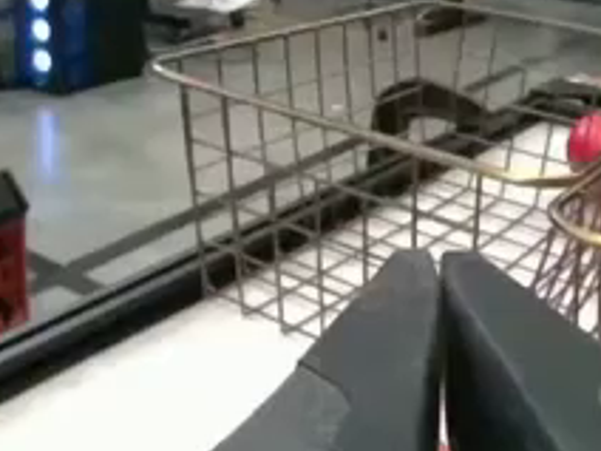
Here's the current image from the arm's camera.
From where the camera is, is pixel [72, 89] the more distant one compared to pixel [228, 299]?

Yes.

If you measured from the camera, would pixel [72, 137] or pixel [472, 358] be closer? Reply in plain English.

Going with pixel [472, 358].

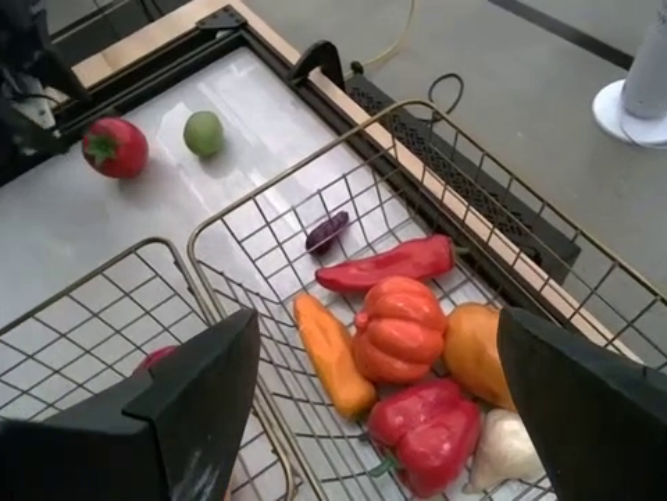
From where the camera is, is pixel [288, 480] the more distant one compared to pixel [3, 272]?

No.

If you measured from the camera, would pixel [360, 320] or pixel [147, 31] be closer? Reply in plain English.

Going with pixel [360, 320].

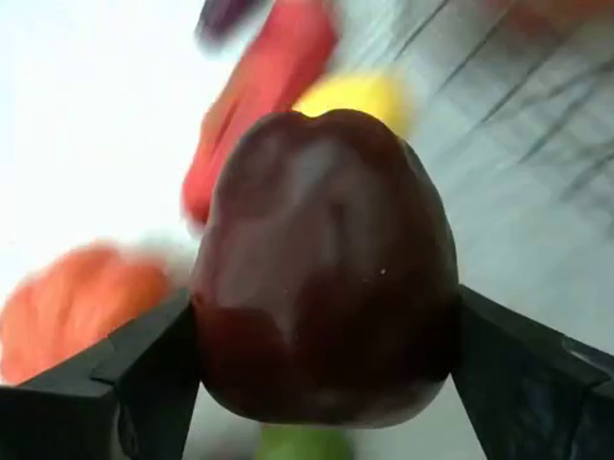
From where the camera is, is pixel [342, 341] the more distant one compared to pixel [438, 185]?

No.

If you measured from the camera, would pixel [338, 294] or pixel [453, 40] be closer? Reply in plain English.

Going with pixel [338, 294].

